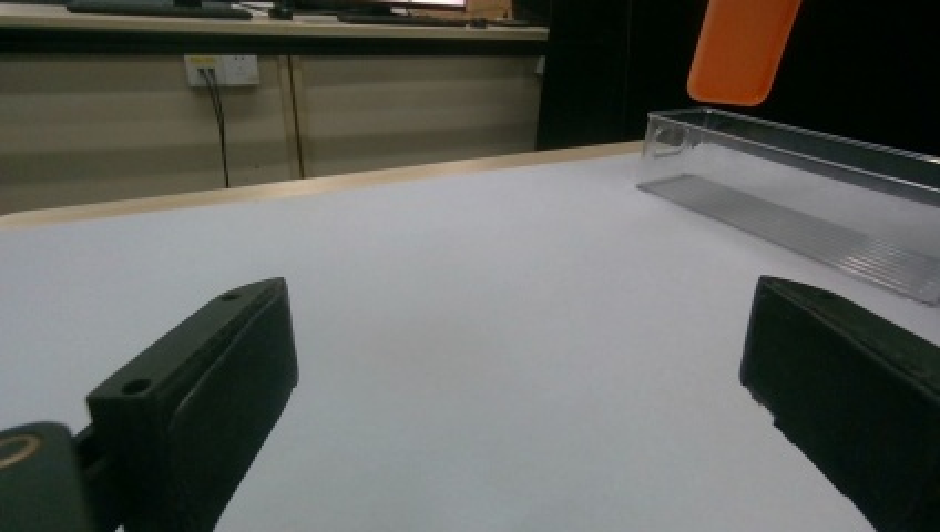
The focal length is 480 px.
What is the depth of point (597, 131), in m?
1.489
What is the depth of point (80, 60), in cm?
108.9
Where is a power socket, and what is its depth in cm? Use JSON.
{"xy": [233, 69], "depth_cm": 125.2}
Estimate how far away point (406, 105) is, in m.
1.598
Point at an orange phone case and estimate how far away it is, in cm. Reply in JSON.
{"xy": [746, 27], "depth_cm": 39.0}
